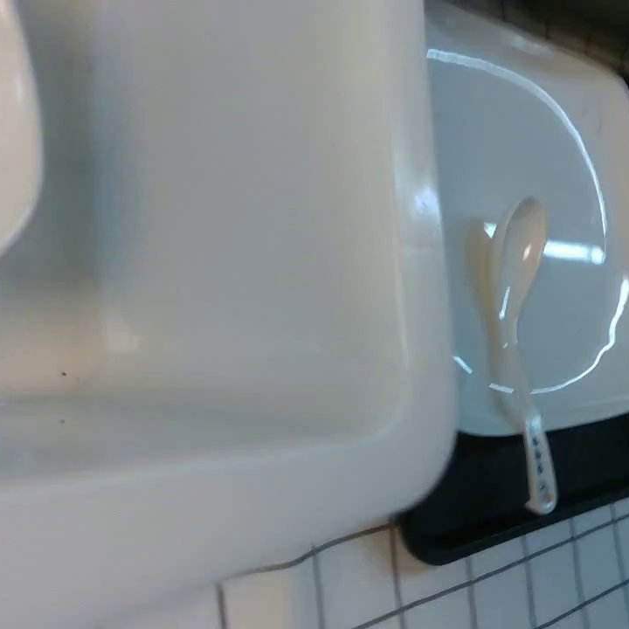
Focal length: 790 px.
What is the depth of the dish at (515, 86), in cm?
48.4
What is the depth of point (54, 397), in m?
0.27
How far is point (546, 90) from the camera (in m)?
0.50
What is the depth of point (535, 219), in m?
0.46
